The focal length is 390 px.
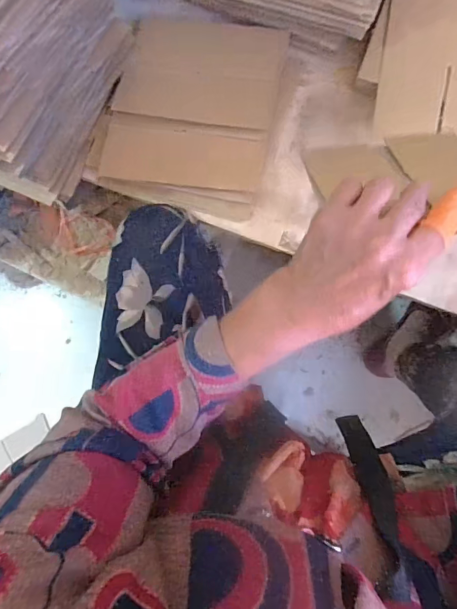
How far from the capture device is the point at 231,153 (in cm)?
49.1

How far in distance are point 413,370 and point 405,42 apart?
0.457 m

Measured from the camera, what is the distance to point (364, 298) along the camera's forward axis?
252 mm

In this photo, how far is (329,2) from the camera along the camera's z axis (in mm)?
445

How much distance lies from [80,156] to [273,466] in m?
0.434

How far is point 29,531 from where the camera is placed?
0.662 feet

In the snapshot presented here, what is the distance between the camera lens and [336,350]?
0.796 meters

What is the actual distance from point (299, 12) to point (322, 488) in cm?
51.8

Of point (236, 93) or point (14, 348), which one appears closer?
point (236, 93)

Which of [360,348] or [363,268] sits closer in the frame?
[363,268]

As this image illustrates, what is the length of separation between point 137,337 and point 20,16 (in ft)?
1.029

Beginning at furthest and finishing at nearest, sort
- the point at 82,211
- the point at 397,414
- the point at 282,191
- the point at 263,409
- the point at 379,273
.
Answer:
the point at 397,414, the point at 82,211, the point at 282,191, the point at 263,409, the point at 379,273

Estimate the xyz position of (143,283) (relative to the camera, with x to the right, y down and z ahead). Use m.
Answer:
(-0.094, -0.023, 0.436)

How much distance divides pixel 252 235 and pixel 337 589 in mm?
368

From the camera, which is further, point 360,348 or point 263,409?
point 360,348

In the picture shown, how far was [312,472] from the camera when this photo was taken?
348 millimetres

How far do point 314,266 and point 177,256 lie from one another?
0.229 meters

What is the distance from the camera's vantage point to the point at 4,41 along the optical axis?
1.152ft

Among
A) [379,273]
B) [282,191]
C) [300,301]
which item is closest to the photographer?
[379,273]

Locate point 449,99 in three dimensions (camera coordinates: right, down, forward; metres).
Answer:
(0.259, -0.240, 0.461)

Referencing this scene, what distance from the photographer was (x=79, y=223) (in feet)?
1.959

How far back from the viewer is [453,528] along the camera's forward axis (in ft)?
1.145

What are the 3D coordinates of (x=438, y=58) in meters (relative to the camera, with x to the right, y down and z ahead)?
(0.251, -0.294, 0.470)
